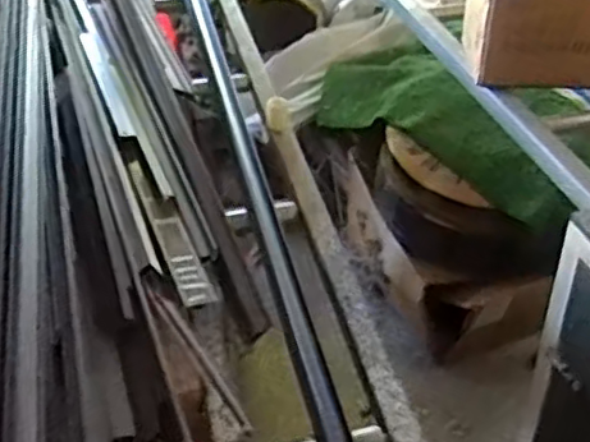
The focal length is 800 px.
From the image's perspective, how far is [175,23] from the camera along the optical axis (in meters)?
2.448

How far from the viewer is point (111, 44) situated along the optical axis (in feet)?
5.610

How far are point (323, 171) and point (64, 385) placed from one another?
1453mm

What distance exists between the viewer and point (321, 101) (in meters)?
2.108

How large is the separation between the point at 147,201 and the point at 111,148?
141mm

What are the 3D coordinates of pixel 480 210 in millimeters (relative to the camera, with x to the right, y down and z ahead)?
(378, -22, 1612)

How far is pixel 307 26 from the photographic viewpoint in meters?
2.395

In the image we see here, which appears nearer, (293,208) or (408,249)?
(293,208)

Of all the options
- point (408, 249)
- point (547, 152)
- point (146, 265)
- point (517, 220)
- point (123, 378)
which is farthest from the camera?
point (408, 249)

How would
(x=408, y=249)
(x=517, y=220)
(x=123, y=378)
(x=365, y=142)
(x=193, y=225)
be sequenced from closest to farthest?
(x=123, y=378) → (x=193, y=225) → (x=517, y=220) → (x=408, y=249) → (x=365, y=142)

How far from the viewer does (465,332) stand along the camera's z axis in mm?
1736

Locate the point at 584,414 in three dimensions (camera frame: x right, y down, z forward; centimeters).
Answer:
(44.9, 30.0, 123.3)

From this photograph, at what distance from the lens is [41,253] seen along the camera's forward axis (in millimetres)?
1029

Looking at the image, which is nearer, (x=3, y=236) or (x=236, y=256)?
(x=3, y=236)

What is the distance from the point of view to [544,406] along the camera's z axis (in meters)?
1.359

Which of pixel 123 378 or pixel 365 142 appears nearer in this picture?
pixel 123 378

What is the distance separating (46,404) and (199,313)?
0.297 meters

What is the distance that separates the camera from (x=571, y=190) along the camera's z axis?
122.3cm

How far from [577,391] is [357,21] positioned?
1493 mm

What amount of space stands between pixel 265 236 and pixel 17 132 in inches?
15.83

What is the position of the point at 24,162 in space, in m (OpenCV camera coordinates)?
(-0.385, -0.084, 1.167)

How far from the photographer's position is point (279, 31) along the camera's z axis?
2.398 metres

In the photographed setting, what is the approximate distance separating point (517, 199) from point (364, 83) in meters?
0.612
